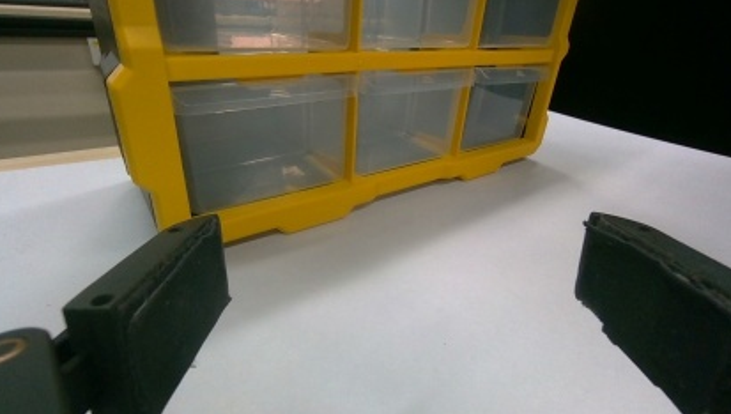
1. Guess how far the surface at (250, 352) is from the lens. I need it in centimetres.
18.3 cm
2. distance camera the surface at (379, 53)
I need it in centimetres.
26.3 cm
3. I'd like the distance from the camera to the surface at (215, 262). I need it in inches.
3.5 in
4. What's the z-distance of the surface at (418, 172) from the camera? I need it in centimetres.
33.9 cm
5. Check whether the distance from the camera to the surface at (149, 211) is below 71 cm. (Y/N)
Y
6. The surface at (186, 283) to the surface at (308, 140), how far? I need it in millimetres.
203 mm
